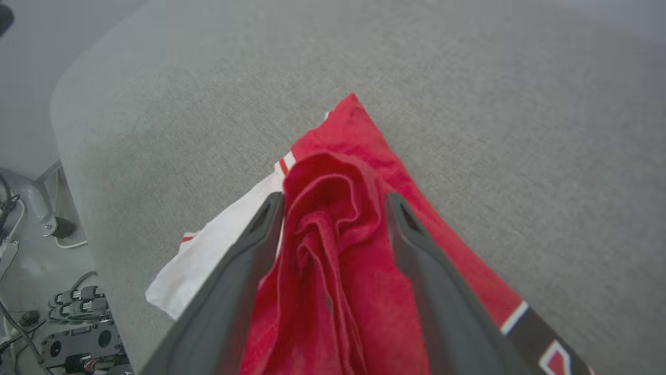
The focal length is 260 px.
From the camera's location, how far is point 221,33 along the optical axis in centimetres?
30.2

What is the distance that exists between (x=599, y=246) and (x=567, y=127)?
81mm

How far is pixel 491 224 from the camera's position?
0.145m

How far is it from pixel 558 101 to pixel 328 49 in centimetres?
19.4

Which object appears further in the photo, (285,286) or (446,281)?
(285,286)

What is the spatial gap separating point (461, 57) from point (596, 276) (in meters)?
0.181

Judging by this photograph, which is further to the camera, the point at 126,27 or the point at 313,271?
the point at 126,27

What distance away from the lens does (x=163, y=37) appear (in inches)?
13.13

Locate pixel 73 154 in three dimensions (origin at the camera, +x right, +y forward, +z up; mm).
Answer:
(-291, 276, 32)

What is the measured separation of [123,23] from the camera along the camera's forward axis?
0.407 m

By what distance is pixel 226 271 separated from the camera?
69 millimetres

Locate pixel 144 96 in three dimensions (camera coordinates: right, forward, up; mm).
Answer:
(-208, 280, 98)

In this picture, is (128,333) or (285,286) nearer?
(285,286)

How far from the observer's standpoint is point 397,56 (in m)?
0.224

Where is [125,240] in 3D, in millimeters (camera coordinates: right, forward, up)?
(-175, 211, -49)

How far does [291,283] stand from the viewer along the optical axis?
0.118 m

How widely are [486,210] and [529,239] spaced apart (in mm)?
26

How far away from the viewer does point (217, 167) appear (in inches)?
8.34

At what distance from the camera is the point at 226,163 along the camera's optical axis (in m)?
0.211

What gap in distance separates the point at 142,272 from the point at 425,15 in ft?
1.126

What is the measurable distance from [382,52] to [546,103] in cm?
13.5

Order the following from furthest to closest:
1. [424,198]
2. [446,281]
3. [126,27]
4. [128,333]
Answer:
[126,27] → [128,333] → [424,198] → [446,281]

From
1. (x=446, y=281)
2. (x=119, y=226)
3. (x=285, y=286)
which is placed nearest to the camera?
(x=446, y=281)
